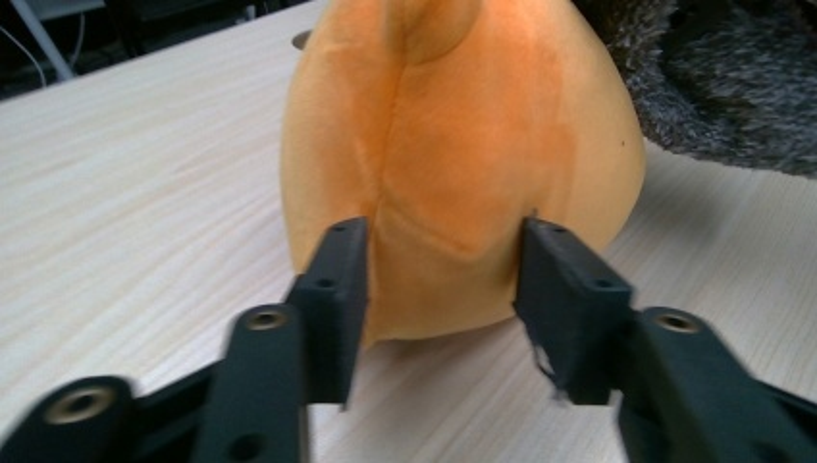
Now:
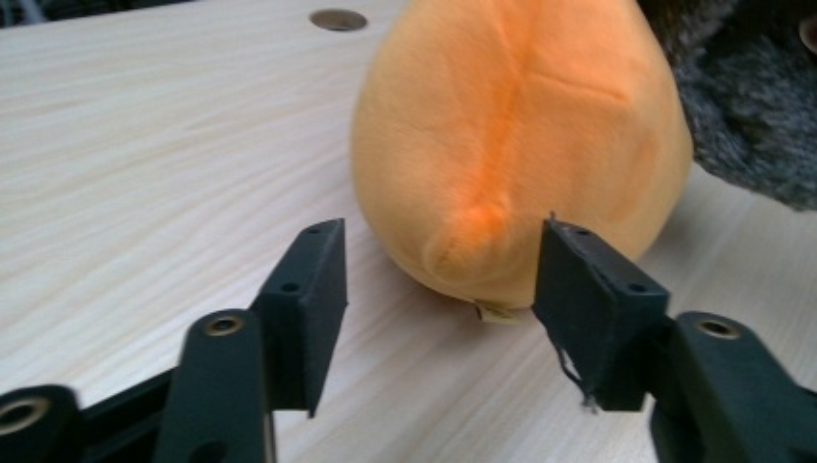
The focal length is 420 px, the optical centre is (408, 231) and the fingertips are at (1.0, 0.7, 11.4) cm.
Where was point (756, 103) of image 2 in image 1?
[736, 83]
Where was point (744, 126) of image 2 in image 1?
[728, 107]
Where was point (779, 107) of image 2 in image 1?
[762, 84]
